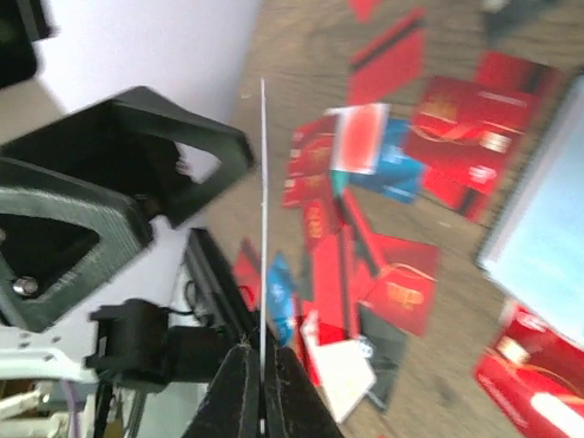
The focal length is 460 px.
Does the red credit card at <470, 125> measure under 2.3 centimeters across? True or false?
false
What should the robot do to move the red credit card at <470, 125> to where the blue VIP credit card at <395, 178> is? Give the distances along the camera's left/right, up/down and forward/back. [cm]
2.6 to the left, then 2.7 down, then 5.4 forward
